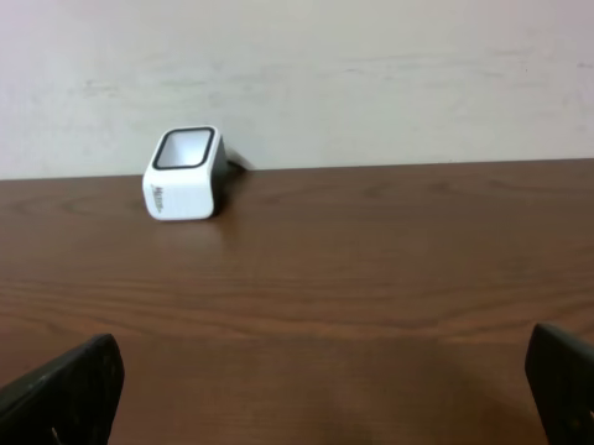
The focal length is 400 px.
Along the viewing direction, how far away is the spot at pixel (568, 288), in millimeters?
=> 325 mm
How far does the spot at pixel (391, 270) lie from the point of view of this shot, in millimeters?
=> 376 mm
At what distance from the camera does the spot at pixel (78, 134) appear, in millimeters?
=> 649 mm
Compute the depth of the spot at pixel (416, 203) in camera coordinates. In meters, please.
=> 0.48 m
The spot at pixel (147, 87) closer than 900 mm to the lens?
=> Yes
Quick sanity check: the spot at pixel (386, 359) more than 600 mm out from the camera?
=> No
